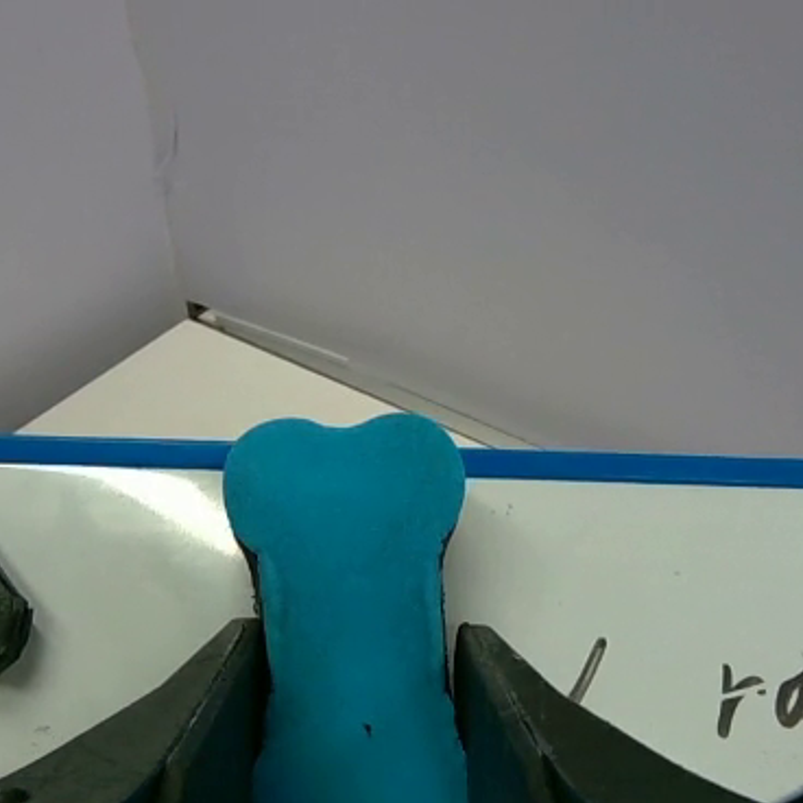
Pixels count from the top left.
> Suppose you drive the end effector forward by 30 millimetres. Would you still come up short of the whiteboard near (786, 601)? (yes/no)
no
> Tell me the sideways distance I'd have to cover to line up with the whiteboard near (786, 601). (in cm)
right: 8.8
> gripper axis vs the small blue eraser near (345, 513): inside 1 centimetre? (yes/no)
no
